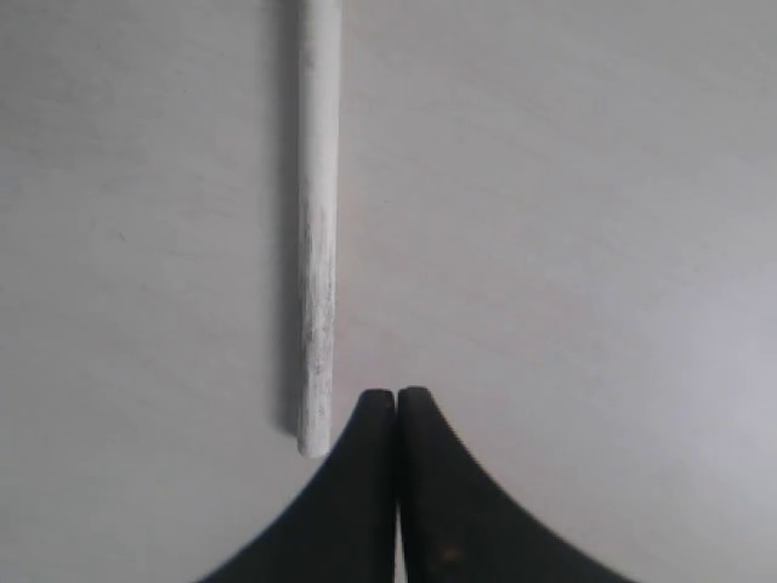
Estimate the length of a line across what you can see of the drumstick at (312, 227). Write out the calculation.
Physical size ≈ 1.3 cm
Edges: (300, 227), (335, 228)
Size in pixels = sqrt((335 - 300)^2 + (228 - 227)^2) = 35 px
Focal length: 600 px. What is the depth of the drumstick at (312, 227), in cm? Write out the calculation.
Distance = focal length * physical size / size in pixels = 600 * 1.3 / 35 = 22.3 cm
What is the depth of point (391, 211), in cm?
22.5
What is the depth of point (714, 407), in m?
0.249
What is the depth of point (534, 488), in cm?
26.3
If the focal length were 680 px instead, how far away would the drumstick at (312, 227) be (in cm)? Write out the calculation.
Distance = focal length * physical size / size in pixels = 680 * 1.3 / 35 = 25.3 cm
